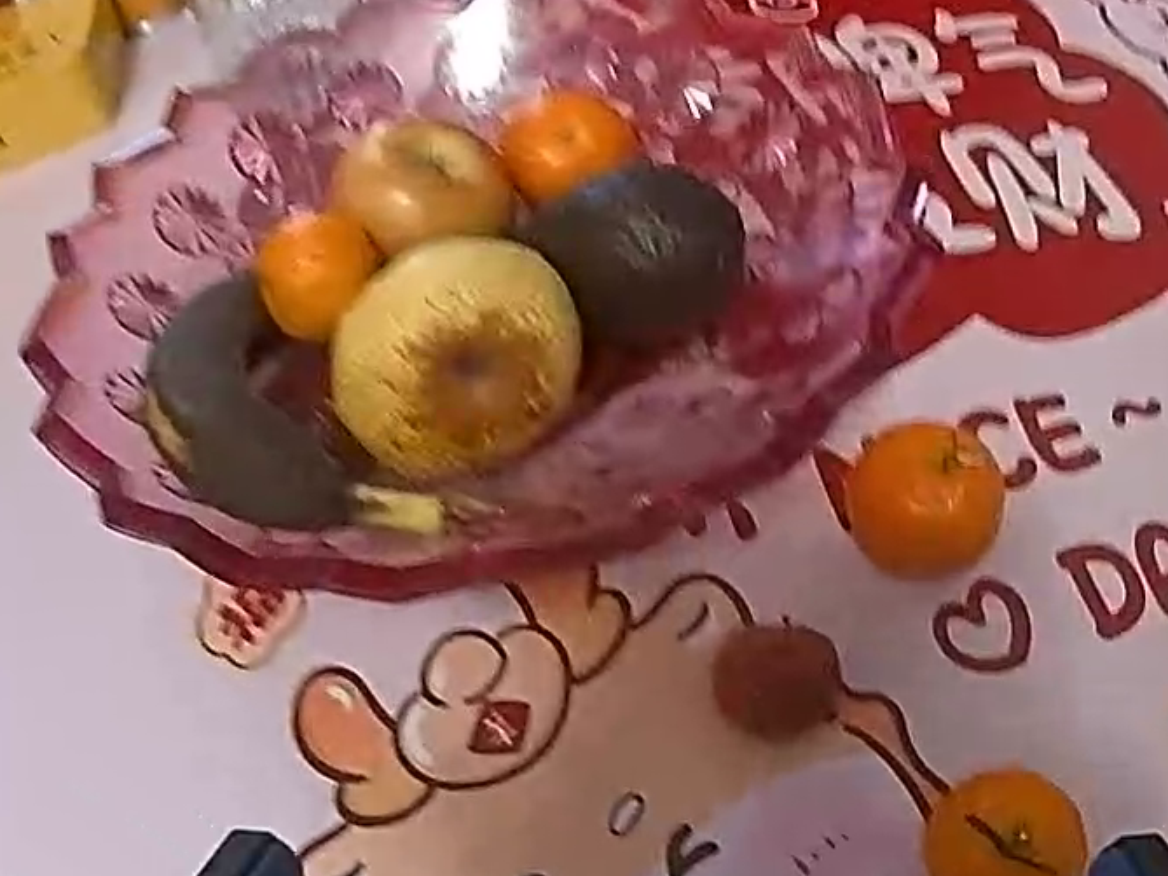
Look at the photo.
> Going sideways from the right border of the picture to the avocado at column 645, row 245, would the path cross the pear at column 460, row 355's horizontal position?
no
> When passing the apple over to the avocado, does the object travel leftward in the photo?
no
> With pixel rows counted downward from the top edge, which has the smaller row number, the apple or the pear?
the apple
